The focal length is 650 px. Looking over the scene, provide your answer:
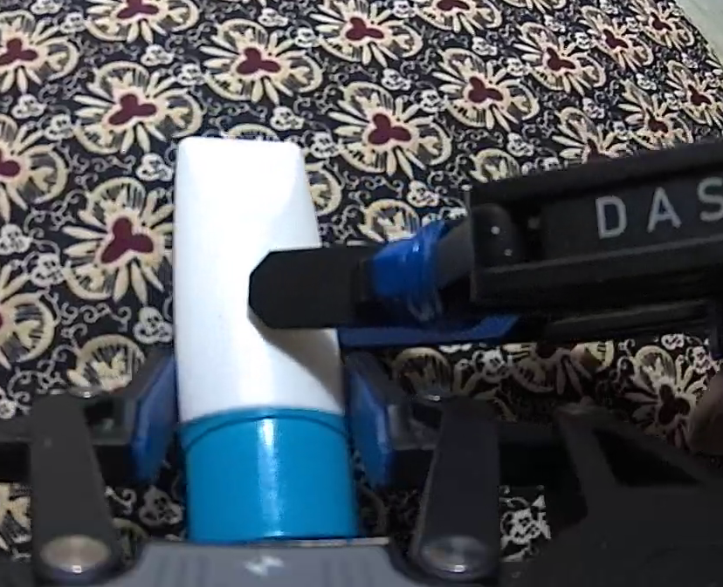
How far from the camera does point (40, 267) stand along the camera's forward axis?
6.74 inches

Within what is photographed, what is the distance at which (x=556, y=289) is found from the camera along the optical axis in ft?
0.309

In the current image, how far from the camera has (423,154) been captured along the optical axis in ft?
0.733

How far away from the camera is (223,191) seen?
6.20 inches

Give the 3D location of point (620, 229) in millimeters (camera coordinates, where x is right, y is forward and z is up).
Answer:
(38, 90, 8)

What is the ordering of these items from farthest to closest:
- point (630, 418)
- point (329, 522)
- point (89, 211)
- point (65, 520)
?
point (630, 418) > point (89, 211) > point (329, 522) > point (65, 520)

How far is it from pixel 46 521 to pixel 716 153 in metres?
0.096

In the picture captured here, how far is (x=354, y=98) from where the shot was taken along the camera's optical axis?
22.5cm

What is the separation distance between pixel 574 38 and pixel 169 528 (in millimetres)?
259

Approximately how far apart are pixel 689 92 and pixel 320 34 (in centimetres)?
18.9

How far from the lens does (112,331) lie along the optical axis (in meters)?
0.170

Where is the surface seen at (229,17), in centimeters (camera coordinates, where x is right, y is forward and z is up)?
(-4.8, 22.5, 10.3)

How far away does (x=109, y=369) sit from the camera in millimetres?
167

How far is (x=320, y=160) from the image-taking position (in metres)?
0.210

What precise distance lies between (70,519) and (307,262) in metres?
0.077

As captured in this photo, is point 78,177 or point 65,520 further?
point 78,177

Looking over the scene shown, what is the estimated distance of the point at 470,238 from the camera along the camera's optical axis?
0.341ft

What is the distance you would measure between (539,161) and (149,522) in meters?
0.182

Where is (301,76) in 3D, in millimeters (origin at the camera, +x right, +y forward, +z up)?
(-21, 223, 77)

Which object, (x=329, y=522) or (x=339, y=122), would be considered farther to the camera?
(x=339, y=122)

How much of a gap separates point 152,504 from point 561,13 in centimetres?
26.9

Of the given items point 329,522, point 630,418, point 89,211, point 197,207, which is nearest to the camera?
point 329,522

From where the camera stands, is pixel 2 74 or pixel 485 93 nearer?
pixel 2 74
